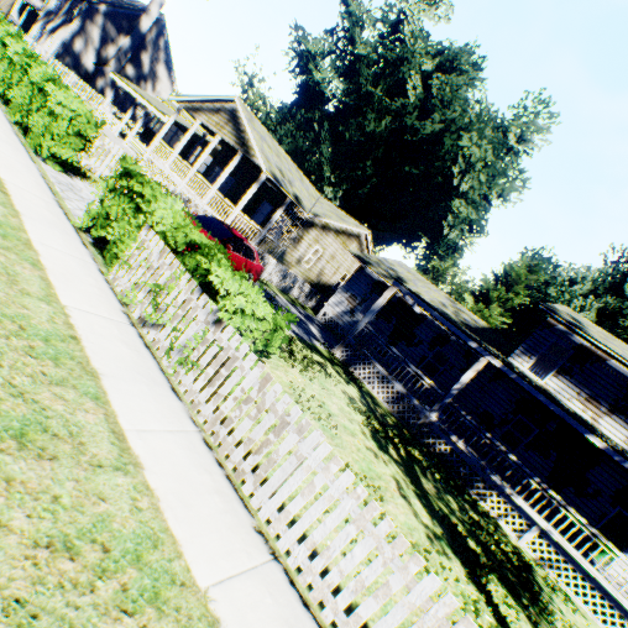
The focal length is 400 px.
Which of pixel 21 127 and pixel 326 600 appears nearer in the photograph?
pixel 326 600

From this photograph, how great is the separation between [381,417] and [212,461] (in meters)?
10.7

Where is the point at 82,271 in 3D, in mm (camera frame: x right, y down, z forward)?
(-3846, -695, 6458)

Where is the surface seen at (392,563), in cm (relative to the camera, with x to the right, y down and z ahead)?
(75, 240, 375)

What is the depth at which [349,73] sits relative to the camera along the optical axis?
55.2 metres

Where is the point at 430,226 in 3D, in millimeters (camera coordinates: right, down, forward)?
(16617, -12339, 57652)

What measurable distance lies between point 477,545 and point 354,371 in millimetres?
9125

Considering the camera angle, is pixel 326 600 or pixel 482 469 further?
pixel 482 469

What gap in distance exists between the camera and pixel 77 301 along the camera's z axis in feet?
18.2

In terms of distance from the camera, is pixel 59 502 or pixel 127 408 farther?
pixel 127 408

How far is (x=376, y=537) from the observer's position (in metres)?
3.85

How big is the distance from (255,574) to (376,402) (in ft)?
42.5

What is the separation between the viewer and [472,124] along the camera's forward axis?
46937mm

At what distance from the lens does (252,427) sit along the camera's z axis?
254 inches

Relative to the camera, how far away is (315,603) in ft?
12.9

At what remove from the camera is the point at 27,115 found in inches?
426

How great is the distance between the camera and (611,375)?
17849 millimetres

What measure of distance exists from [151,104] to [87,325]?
27.4 metres

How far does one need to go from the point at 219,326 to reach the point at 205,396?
0.97 metres

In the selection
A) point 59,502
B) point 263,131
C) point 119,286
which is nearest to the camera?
point 59,502

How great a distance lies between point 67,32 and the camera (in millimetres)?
37651

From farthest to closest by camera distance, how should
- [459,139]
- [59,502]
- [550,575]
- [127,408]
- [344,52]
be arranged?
[344,52], [459,139], [550,575], [127,408], [59,502]

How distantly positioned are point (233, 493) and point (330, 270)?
25.6 m
